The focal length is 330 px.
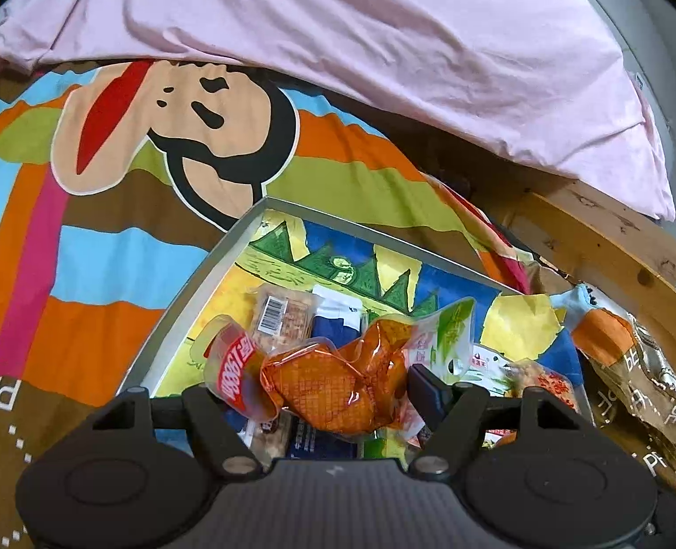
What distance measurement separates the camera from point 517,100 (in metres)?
0.43

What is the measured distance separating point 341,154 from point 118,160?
9.85 inches

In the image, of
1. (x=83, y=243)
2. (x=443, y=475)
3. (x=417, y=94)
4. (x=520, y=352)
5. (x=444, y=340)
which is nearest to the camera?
(x=443, y=475)

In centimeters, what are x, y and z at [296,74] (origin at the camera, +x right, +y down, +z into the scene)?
(-5.7, -28.5, 40.0)

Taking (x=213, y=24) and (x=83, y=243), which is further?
(x=213, y=24)

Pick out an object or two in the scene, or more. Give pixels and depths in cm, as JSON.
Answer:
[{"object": "orange snack packet", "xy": [334, 391], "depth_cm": 13.2}, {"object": "striped bedspread", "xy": [91, 258], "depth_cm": 19.7}]

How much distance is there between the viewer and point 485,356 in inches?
9.85

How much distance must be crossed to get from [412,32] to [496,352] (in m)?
0.46

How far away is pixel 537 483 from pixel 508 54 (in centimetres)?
58.1

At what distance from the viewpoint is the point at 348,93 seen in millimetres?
428

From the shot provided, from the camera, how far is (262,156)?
34.2 cm

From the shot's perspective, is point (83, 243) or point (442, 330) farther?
point (83, 243)

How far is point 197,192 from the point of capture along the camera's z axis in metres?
0.28

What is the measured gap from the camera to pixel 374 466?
58 millimetres

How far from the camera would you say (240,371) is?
0.13 meters

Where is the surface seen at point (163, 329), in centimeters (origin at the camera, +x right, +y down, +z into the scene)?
(-10.9, 3.4, 18.2)

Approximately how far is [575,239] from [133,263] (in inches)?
23.39

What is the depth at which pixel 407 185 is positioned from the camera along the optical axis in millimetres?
395
